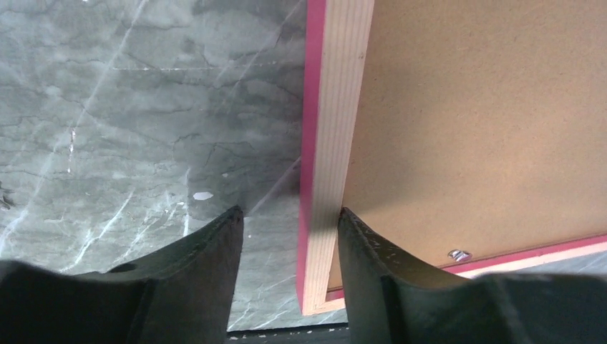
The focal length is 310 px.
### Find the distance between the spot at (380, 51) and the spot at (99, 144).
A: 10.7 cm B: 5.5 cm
A

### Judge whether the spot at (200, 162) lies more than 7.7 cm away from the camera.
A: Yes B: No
A

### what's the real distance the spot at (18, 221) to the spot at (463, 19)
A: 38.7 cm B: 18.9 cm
B

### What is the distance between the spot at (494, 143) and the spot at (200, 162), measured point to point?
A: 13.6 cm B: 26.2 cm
A

